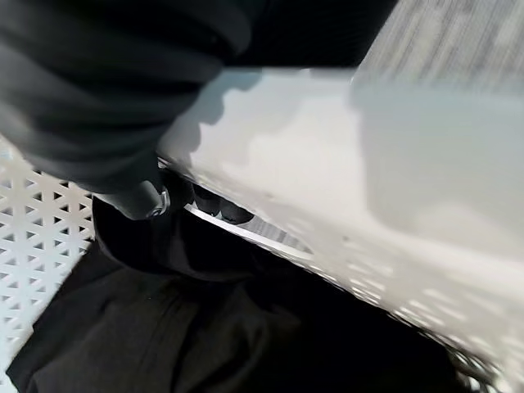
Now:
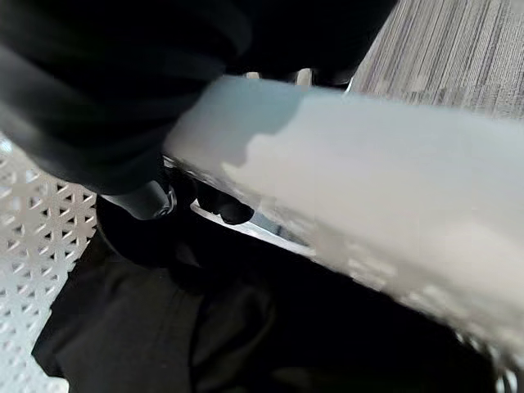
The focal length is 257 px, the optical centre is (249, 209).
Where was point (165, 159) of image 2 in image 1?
on the gripper
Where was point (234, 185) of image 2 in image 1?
on the gripper
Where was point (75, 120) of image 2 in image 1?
on the gripper
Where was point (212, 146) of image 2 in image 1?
moved
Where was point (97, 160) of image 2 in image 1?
on the gripper
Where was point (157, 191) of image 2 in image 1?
on the gripper
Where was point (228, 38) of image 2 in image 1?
on the gripper
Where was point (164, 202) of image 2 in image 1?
on the gripper
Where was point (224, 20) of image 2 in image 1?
on the gripper
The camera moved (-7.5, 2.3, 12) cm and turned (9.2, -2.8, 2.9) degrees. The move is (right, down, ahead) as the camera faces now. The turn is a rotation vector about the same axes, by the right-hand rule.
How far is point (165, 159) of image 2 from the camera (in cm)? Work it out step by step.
Same point in image 1: it moves with the camera, so can't triangulate
Depth by eye ≈ 7.9 cm
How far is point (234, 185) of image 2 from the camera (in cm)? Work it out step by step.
Same point in image 1: it moves with the camera, so can't triangulate
Depth by eye ≈ 7.0 cm
